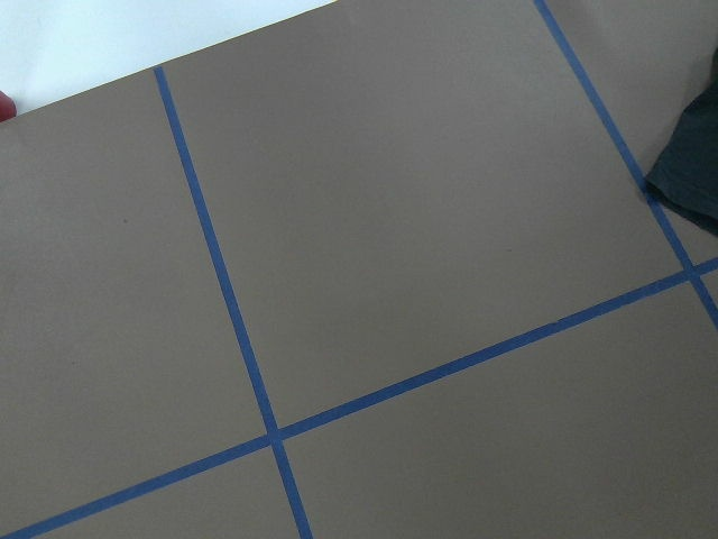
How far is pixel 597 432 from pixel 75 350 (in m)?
0.47

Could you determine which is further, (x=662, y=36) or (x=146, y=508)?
(x=662, y=36)

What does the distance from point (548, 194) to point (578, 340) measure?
0.457ft

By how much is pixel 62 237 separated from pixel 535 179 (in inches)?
18.24

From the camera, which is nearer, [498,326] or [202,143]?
[498,326]

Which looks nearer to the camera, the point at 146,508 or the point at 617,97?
the point at 146,508

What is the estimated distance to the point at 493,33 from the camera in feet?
1.77

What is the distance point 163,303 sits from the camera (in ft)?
1.60

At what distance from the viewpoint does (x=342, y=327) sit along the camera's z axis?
47.6 centimetres

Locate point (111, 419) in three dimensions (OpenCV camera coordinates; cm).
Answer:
(-22.1, 13.1, 46.6)

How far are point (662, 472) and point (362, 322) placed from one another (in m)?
0.28

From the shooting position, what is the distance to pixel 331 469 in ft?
1.47

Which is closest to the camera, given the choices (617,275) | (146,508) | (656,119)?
(146,508)

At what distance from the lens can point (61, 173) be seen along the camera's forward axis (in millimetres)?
527

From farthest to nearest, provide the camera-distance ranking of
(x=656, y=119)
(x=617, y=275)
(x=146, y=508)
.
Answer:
(x=656, y=119)
(x=617, y=275)
(x=146, y=508)

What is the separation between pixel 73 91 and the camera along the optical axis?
1.954 ft

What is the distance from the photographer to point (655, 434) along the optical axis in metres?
0.44

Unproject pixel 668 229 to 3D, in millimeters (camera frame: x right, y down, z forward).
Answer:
(286, -40, 483)

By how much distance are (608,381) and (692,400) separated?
0.07 m

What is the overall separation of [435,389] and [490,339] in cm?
6.6

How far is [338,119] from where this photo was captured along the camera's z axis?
0.53 meters

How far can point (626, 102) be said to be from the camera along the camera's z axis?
515 mm

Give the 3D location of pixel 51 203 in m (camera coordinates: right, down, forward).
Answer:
(-0.308, -0.069, 0.519)
